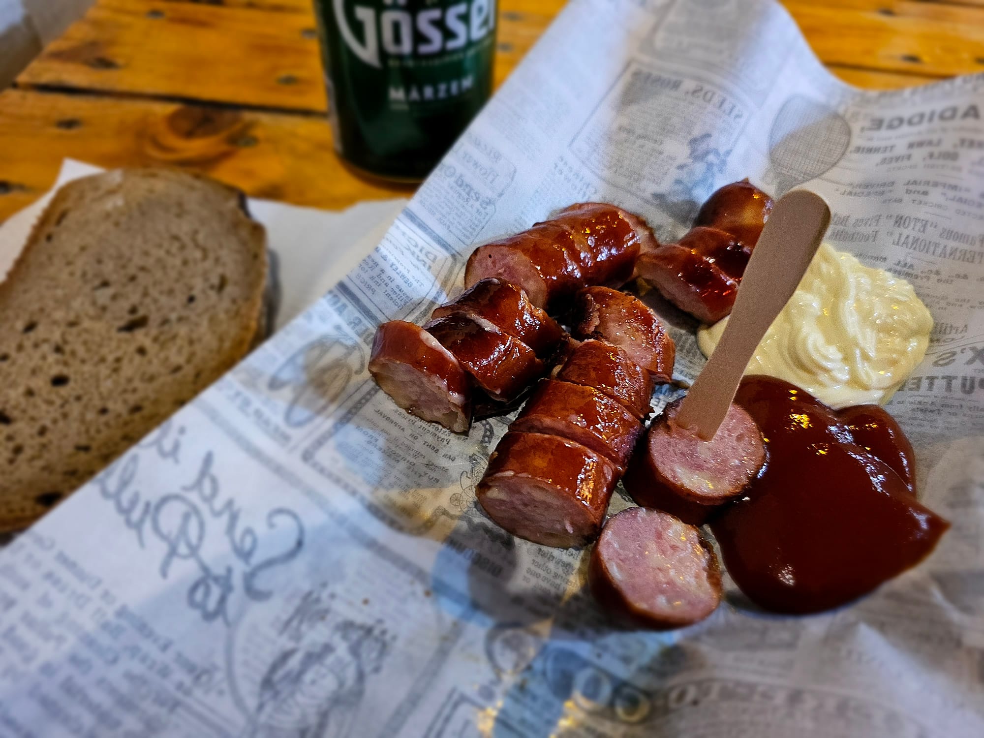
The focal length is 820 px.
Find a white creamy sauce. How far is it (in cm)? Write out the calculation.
Pixel: (842, 333)
Endpoints: (702, 351), (931, 320)
Span in pixels = √((931 − 702)² + (351 − 320)²) = 231 px
Physical span ≈ 6.2 cm
Depth = focal length × physical span ÷ span in pixels = 820 × 6.2 ÷ 231 = 22.0 cm
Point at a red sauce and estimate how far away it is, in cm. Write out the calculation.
Pixel: (819, 507)
Endpoints: (770, 378), (851, 598)
Span in pixels = √((851 − 770)² + (598 − 378)²) = 234 px
Physical span ≈ 5.2 cm
Depth = focal length × physical span ÷ span in pixels = 820 × 5.2 ÷ 234 = 18.2 cm
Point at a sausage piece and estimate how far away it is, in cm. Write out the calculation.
Pixel: (694, 464)
Endpoints: (625, 487), (763, 443)
Span in pixels = √((763 − 625)² + (487 − 443)²) = 145 px
Physical span ≈ 3.5 cm
Depth = focal length × physical span ÷ span in pixels = 820 × 3.5 ÷ 145 = 19.8 cm
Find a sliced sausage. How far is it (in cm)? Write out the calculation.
Pixel: (547, 489)
Endpoints: (485, 474), (607, 504)
Span in pixels = √((607 − 485)² + (504 − 474)²) = 126 px
Physical span ≈ 2.8 cm
Depth = focal length × physical span ÷ span in pixels = 820 × 2.8 ÷ 126 = 18.2 cm
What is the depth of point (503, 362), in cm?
19.6
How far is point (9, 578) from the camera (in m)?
0.173
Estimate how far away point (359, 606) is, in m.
0.179
